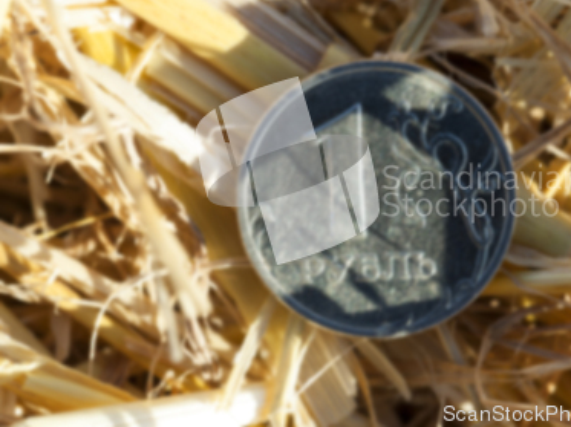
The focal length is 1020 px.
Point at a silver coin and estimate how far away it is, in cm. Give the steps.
Location: (414, 205)
Edges: (358, 334), (438, 74)
Span in pixels = √((438 - 358)² + (334 - 74)²) = 272 px
True span ≈ 2.0 cm
Depth = focal length · true span / span in pixels = 1020 · 2.0 / 272 = 7.5 cm
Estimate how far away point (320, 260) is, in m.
0.075
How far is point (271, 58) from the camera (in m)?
0.077
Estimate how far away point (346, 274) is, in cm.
7.6
